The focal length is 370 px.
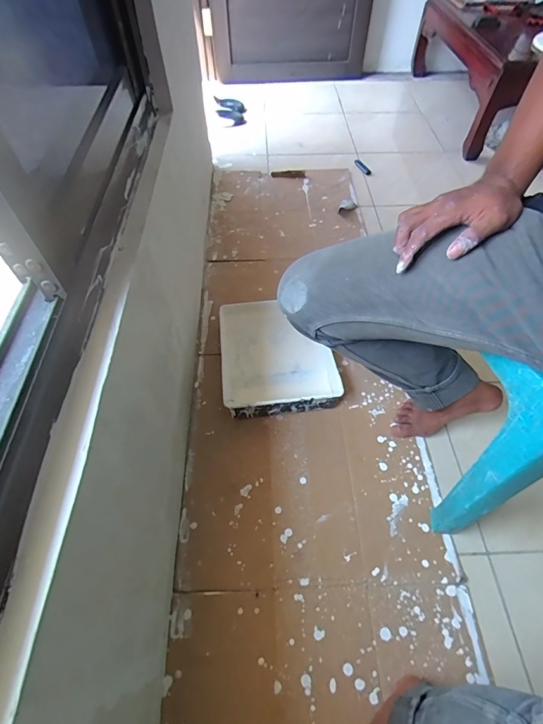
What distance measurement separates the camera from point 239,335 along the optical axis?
1021mm

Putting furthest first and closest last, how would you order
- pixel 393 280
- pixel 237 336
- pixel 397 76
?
pixel 397 76 → pixel 237 336 → pixel 393 280

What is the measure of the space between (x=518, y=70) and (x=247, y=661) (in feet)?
6.485

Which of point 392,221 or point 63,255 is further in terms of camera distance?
point 392,221

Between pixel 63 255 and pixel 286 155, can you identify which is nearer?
pixel 63 255

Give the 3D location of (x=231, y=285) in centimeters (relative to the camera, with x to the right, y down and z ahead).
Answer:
(-12.5, -24.2, 116.9)

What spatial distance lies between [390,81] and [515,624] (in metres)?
2.487

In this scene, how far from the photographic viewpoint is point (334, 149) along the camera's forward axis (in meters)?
1.703

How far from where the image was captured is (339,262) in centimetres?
54.4

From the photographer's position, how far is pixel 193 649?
2.153ft

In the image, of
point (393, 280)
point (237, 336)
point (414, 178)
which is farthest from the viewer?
point (414, 178)

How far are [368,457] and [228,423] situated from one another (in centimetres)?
34.1

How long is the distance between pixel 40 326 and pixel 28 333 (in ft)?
0.049

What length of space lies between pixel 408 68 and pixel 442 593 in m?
2.564

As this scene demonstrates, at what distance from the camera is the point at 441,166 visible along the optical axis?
5.164 ft

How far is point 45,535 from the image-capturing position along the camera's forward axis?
35.0 centimetres

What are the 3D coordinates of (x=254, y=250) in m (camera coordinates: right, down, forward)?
(-0.058, -0.384, 1.268)

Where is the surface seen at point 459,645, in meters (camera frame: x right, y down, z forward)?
(0.337, 0.506, 0.659)

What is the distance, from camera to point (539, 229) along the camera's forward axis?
1.447 ft

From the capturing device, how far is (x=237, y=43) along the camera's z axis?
1890 millimetres

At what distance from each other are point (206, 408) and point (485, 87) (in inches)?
64.34

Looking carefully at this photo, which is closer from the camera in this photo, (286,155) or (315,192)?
(315,192)

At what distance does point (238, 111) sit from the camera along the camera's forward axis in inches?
71.33
